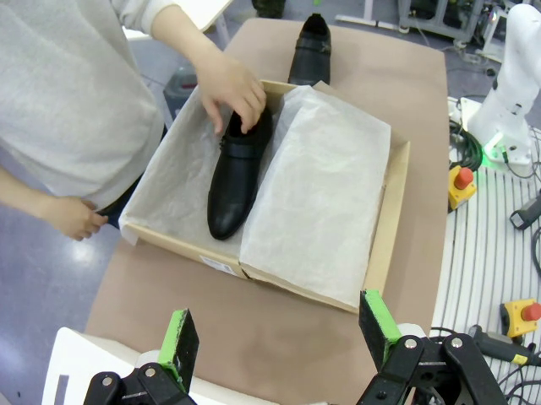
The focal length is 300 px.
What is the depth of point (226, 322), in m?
0.471
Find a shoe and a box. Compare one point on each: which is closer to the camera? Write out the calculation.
Shoe: pixel (233, 186), depth: about 48.7 cm
Box: pixel (221, 256), depth: about 39.6 cm
Comparison: 39.6 < 48.7
Closer to the camera: box
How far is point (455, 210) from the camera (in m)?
0.605
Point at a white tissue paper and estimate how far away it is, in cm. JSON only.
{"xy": [307, 236], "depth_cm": 41.8}
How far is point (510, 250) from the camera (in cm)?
55.7
